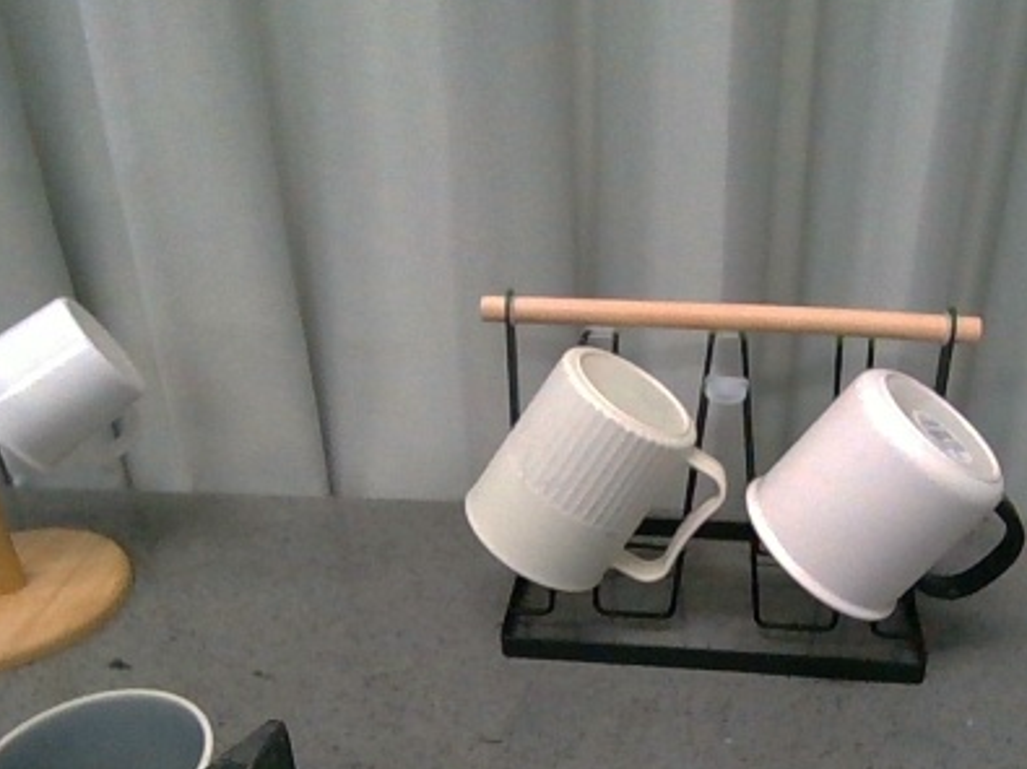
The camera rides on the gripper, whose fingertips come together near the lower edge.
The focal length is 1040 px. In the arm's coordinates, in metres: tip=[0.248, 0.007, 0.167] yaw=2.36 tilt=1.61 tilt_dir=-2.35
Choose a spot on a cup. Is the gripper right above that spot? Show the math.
Cup: pixel (575, 476)
Where the gripper would land: below the image
Offset right in the image ≈ -0.032 m
Offset up in the image ≈ 0.354 m
Image right, in the arm's axes = (cos(yaw), sin(yaw)) = (cos(2.36), sin(2.36)) = (-0.710, 0.704)
Image up, in the arm's axes = (-sin(yaw), cos(yaw)) = (-0.704, -0.710)
Move = offset right * image right + offset up * image up = -0.032 * (-0.710, 0.704) + 0.354 * (-0.704, -0.710) = (-0.226, -0.274) m
Goal = tip + move = (0.248, 0.007) + (-0.226, -0.274) = (0.022, -0.267) m
Distance to move = sqrt((-0.226)^2 + (-0.274)^2) = 0.355 m
Lined up (within 0.02 m)? 0.355 >= 0.02, so no
